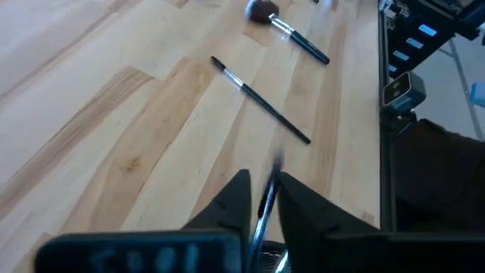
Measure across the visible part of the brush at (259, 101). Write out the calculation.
Physical size ≈ 15.5 cm
Edges: (210, 58), (309, 144)
Apparent size = √((309 - 210)² + (144 - 58)²) = 131 px
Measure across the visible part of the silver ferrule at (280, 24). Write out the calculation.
Physical size ≈ 4.3 cm
Edges: (269, 16), (291, 33)
Apparent size = √((291 - 269)² + (33 - 16)²) = 28 px
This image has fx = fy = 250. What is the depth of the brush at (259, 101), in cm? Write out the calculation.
Distance = focal length · physical size / apparent size = 250 · 15.5 / 131 = 29.6 cm
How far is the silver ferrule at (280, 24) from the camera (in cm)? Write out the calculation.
Distance = focal length · physical size / apparent size = 250 · 4.3 / 28 = 38.4 cm
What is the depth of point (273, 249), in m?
0.208
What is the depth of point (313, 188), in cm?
25.1
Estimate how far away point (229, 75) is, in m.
0.293
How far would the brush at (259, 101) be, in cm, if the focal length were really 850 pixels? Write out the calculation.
Distance = focal length · physical size / apparent size = 850 · 15.5 / 131 = 100.6 cm
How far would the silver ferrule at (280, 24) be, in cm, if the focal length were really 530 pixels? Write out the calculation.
Distance = focal length · physical size / apparent size = 530 · 4.3 / 28 = 81.4 cm
